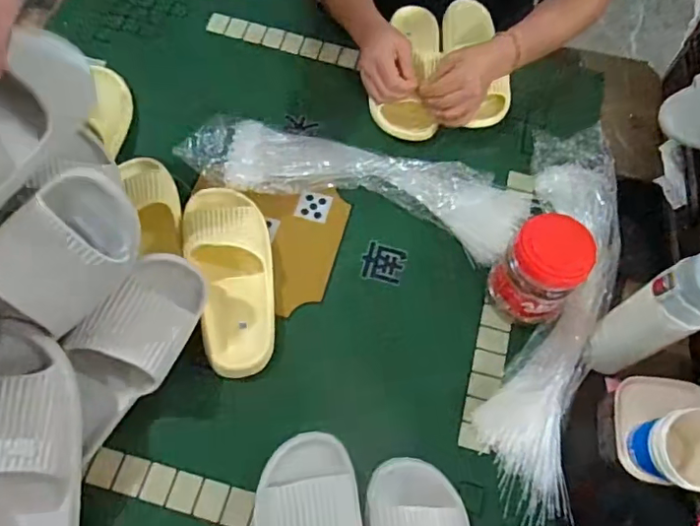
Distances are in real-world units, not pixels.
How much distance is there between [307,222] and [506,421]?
36.4cm

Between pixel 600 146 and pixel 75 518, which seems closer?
pixel 75 518

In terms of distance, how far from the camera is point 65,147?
0.59 metres

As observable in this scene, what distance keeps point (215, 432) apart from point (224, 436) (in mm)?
12

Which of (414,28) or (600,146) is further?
(414,28)

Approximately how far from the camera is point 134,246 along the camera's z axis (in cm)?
54.9

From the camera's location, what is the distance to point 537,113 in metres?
0.85

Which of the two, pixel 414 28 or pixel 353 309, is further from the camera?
pixel 414 28

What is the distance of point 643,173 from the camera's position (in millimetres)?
850

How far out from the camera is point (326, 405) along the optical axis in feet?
2.24

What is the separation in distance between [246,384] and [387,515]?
0.734 ft

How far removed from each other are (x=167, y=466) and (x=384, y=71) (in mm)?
571

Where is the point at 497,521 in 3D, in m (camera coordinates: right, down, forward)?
(0.164, 0.288, 0.601)

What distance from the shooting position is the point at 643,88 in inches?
35.01

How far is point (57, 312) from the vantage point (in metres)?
0.56

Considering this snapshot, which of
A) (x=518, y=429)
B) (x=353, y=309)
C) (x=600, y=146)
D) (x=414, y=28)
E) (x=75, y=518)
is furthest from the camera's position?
(x=414, y=28)

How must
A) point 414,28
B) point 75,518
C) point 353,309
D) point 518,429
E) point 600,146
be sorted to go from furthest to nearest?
point 414,28 → point 600,146 → point 353,309 → point 518,429 → point 75,518

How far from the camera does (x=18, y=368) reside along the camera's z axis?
560 mm

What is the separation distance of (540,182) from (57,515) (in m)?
0.70

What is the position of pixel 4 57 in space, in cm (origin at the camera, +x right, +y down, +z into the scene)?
(-31.0, -18.4, 50.9)

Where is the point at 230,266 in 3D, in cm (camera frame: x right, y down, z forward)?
(-14.7, 0.5, 68.5)

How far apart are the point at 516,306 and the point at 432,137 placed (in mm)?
315

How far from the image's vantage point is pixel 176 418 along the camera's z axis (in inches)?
24.53
